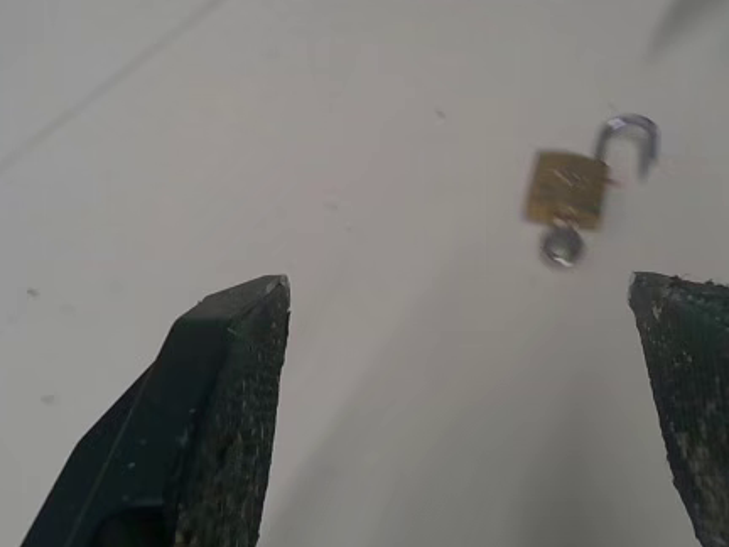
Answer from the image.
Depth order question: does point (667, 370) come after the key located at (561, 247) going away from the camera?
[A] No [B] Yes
A
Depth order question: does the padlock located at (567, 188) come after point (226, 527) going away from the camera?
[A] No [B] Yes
B
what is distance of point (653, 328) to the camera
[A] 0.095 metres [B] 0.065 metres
A
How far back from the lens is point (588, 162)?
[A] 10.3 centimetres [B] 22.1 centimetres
B
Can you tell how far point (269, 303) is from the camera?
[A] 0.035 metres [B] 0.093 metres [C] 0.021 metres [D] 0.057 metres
B
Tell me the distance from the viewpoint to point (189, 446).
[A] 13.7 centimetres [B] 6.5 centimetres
B
